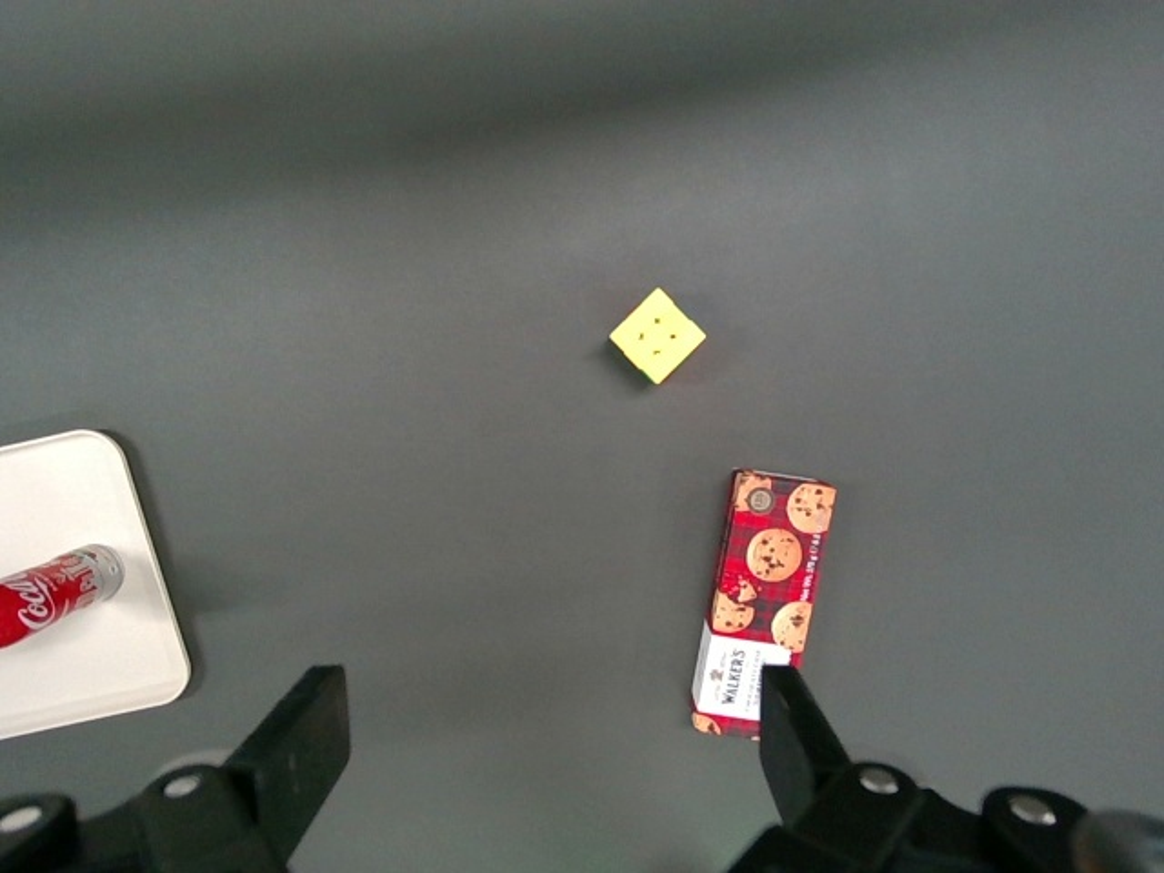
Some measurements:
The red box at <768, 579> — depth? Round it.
61 centimeters
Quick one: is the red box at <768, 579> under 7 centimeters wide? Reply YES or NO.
NO
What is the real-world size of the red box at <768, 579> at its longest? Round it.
24 centimeters
